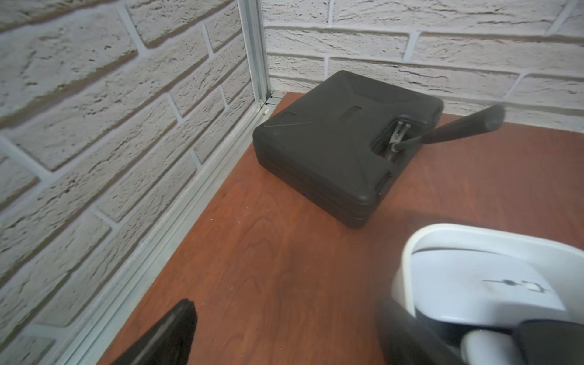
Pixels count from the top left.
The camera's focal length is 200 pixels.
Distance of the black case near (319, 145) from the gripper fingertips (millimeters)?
195 millimeters
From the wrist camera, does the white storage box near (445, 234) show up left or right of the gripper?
Right
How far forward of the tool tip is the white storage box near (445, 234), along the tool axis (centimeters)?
8.5 centimeters
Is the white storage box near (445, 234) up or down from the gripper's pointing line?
Down
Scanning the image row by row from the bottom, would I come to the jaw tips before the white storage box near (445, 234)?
Yes
